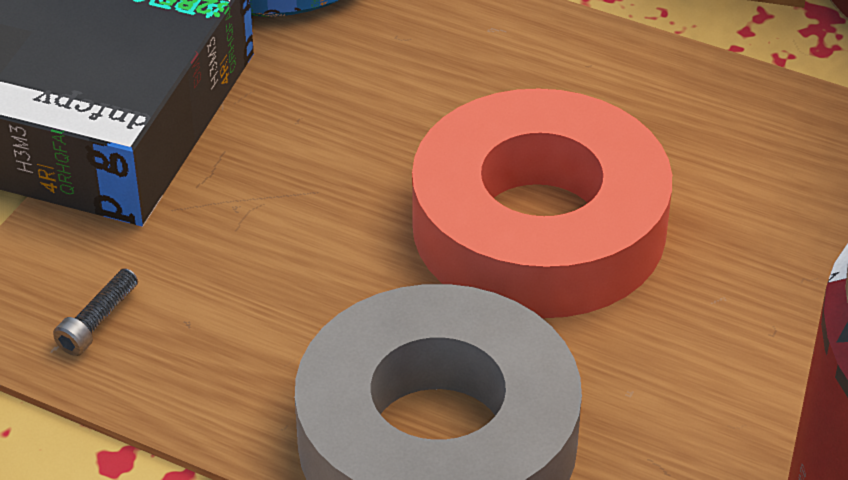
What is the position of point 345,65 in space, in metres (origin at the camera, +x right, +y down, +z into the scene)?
(-0.023, -0.051, 0.603)

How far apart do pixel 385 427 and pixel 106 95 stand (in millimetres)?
130

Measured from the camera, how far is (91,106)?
1.794ft

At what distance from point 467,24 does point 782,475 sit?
0.185m

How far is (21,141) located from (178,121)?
4.2 centimetres

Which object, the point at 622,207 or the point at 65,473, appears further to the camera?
the point at 622,207

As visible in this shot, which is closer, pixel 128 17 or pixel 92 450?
pixel 92 450

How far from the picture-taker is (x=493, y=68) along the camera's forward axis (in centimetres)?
60.2

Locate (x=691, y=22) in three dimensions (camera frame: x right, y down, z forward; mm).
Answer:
(80, -65, 622)

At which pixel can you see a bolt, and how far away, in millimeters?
(93,314), 524 millimeters

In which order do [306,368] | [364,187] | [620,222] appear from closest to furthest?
[306,368]
[620,222]
[364,187]

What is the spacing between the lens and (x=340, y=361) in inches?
19.54

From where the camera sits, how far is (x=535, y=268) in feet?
1.705

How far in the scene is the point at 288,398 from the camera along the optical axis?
20.20 inches

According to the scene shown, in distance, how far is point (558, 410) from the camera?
0.485 meters

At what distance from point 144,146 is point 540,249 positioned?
10.7cm

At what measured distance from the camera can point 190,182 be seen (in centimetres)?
56.8

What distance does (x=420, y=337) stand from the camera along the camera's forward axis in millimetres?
502
